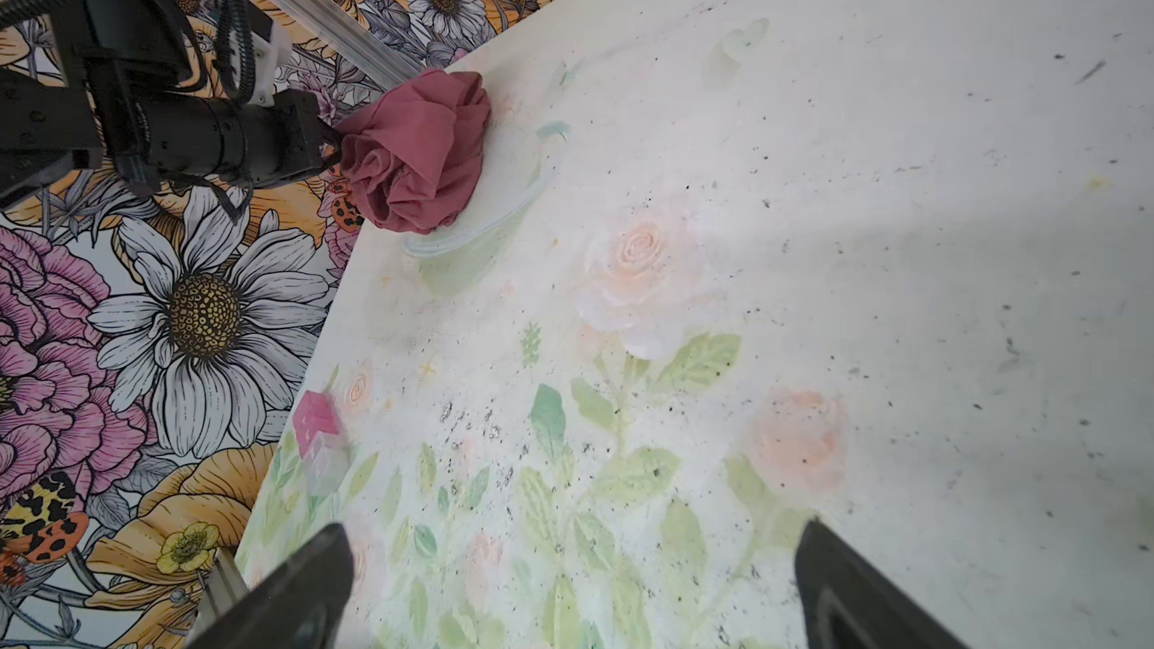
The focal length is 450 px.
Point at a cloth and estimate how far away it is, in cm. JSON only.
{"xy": [413, 141], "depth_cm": 44.8}
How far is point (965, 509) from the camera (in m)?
0.168
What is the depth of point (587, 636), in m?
0.245
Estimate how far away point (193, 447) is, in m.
0.595
